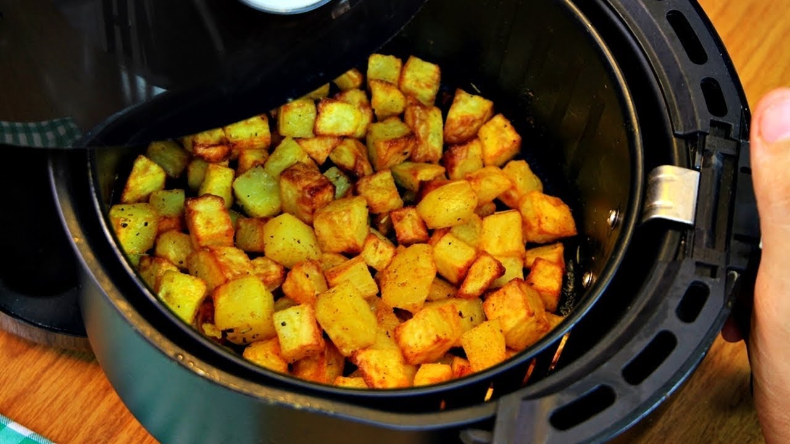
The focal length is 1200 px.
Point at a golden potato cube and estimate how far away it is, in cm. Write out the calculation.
Pixel: (346, 317)
Edge pixels: (329, 288), (363, 348)
Size in pixels = √((363 - 329)² + (348 - 288)²) = 69 px
Physical size ≈ 2.5 cm
Distance = focal length · physical size / size in pixels = 1200 · 2.5 / 69 = 43.5 cm
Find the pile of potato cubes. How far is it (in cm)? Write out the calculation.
Pixel: (352, 234)
Edge pixels: (109, 215), (573, 234)
Size in pixels = √((573 - 109)² + (234 - 215)²) = 464 px
Physical size ≈ 18.7 cm
Distance = focal length · physical size / size in pixels = 1200 · 18.7 / 464 = 48.4 cm
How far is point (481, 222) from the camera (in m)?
0.50
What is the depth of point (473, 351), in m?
0.45
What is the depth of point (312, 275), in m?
0.47
